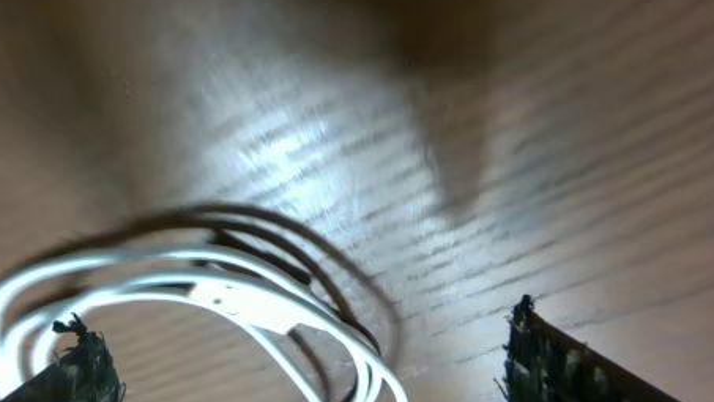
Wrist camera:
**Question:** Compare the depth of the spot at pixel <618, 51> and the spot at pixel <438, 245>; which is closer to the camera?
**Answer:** the spot at pixel <618, 51>

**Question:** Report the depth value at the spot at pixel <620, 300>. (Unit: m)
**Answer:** 0.13 m

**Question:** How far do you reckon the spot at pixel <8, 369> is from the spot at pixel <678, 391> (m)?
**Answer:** 0.18 m

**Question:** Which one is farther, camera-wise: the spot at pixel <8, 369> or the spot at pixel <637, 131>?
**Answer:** the spot at pixel <8, 369>

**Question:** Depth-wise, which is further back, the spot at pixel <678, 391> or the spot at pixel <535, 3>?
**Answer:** the spot at pixel <678, 391>

